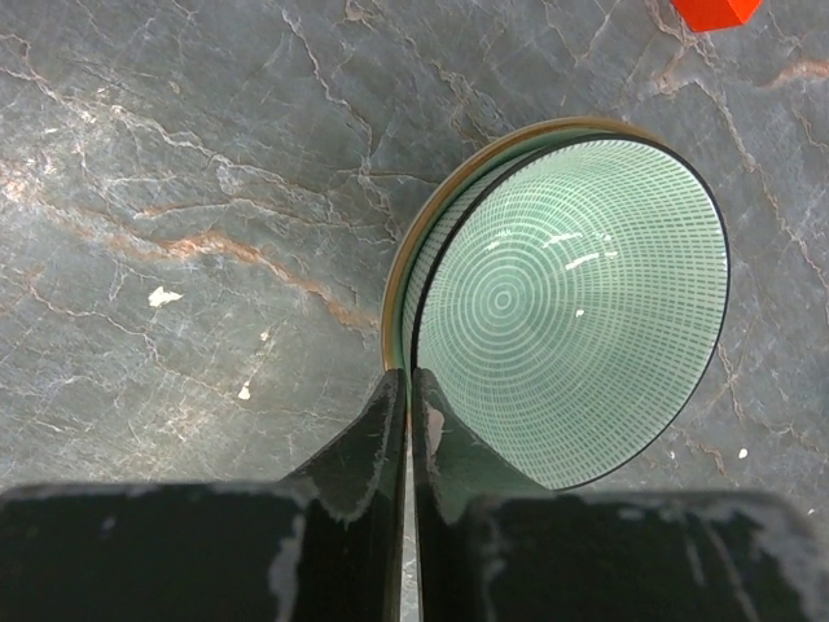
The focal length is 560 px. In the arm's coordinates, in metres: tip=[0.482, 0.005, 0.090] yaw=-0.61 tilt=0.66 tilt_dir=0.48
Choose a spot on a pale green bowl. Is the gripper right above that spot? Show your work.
Pale green bowl: pixel (570, 298)
Spot straight below the gripper: (343, 305)
Offset right in the picture: about 0.074 m
Offset up in the picture: about 0.006 m
Picture right, in the arm's axes = (cos(yaw), sin(yaw)) = (cos(-0.61), sin(-0.61)) = (0.820, -0.573)
Picture up, in the arm's axes = (-sin(yaw), cos(yaw)) = (0.573, 0.820)
Move = offset right * picture right + offset up * picture up = 0.074 * (0.820, -0.573) + 0.006 * (0.573, 0.820) = (0.064, -0.037) m
Target = tip + move = (0.482, 0.005) + (0.064, -0.037) = (0.546, -0.032) m
Length of the move = sqrt(0.064^2 + (-0.037)^2) = 0.074 m
Lined up (within 0.02 m)? 0.074 >= 0.02, so no
